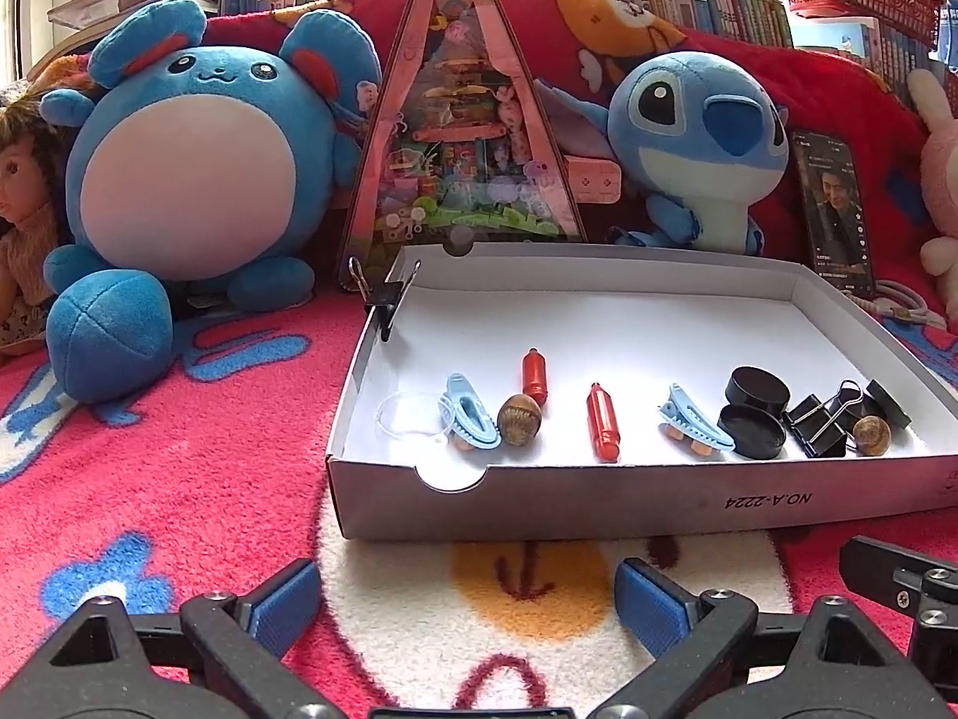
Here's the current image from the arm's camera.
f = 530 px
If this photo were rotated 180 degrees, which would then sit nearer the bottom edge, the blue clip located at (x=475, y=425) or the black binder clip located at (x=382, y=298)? the black binder clip
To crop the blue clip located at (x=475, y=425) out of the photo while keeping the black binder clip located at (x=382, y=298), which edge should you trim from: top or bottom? bottom
